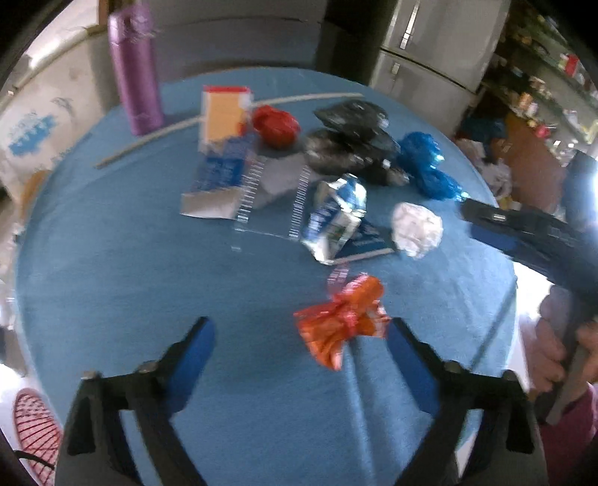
- How far does the camera sit from the orange wrapper @ (341, 317)? Report lengths in centimeters. Digits only.
= 15.0
- Checking: how far is the blue table @ (149, 280) from my camera right now? Report lengths in centimeters. Digits only.
= 16.1
- i need the depth for point (265, 322)
Report lengths in centimeters. Digits only.
= 16.2
- Does the camera see point (409, 288) at a greater distance than point (239, 406)?
= yes
- How far does the blue table @ (149, 280) sit from point (339, 74)? Report lengths in centimeters. Digits only.
= 124.5
